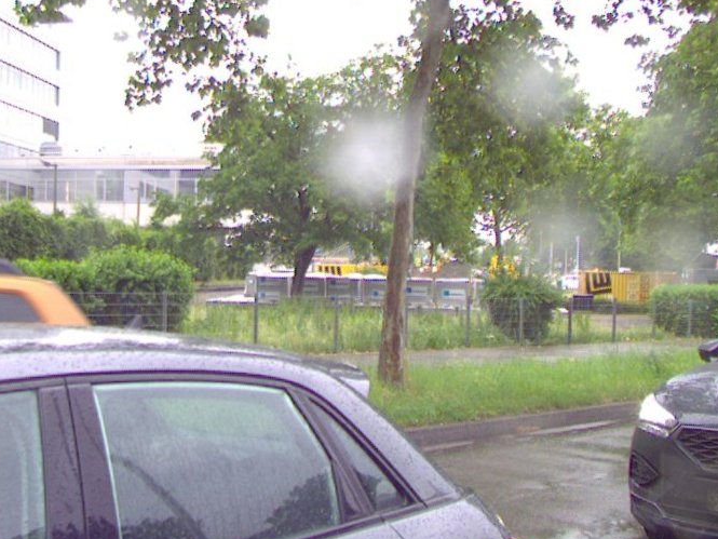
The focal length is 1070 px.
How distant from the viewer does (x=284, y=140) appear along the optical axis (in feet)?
113

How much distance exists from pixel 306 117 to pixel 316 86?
10.3 feet

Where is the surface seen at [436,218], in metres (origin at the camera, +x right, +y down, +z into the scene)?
(2.33, -1.52, 34.35)

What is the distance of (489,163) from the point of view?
18.7 metres

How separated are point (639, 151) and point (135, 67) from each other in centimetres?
1904

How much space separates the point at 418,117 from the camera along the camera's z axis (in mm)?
17860

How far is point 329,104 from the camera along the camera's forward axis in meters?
36.1

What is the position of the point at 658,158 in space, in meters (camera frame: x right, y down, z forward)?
(6.99, -2.56, 27.13)

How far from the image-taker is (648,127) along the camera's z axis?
89.9 ft

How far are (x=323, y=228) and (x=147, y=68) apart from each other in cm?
2037

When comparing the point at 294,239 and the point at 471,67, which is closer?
the point at 471,67

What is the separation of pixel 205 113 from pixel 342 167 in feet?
64.4

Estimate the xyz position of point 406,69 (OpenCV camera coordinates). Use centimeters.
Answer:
(69, -304, 1736)

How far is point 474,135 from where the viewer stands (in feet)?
54.5

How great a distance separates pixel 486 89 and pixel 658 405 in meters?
12.0

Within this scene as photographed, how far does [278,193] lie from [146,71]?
20405 mm

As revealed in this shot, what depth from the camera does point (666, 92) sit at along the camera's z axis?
87.1 ft

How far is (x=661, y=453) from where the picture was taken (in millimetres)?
6155

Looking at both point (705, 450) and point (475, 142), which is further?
point (475, 142)

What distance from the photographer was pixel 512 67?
18392 mm

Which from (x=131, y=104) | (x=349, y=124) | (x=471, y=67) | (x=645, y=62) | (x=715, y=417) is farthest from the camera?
(x=349, y=124)

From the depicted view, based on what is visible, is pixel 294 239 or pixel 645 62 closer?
pixel 645 62

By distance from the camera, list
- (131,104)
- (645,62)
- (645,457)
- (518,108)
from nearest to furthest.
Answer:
(645,457)
(131,104)
(518,108)
(645,62)
